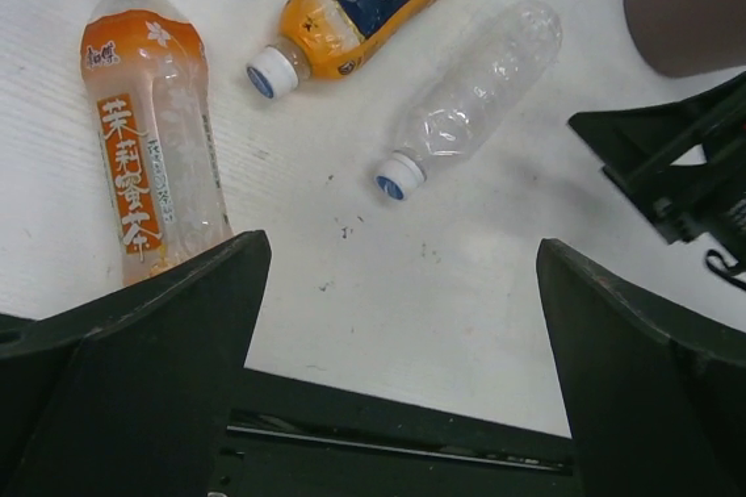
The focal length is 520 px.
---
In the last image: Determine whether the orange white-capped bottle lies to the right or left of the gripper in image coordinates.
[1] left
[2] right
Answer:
1
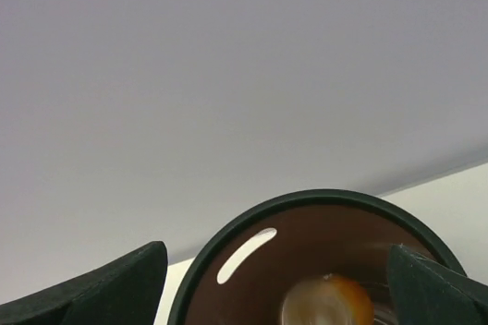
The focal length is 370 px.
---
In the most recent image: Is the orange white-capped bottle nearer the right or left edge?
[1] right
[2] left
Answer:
1
